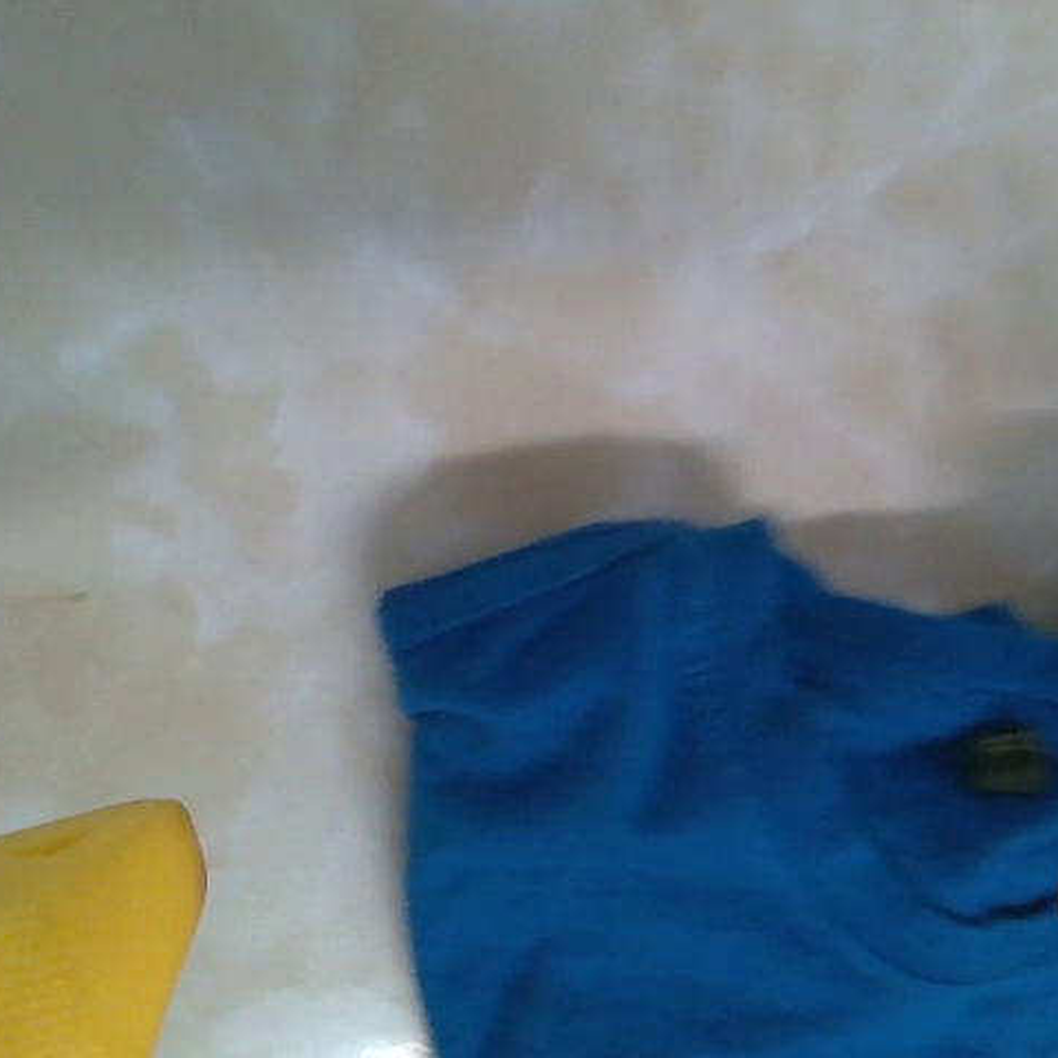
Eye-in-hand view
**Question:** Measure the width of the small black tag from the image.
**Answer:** ~18mm

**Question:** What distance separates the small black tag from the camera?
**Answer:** ~185mm

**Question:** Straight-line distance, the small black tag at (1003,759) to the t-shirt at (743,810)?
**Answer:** ~66mm

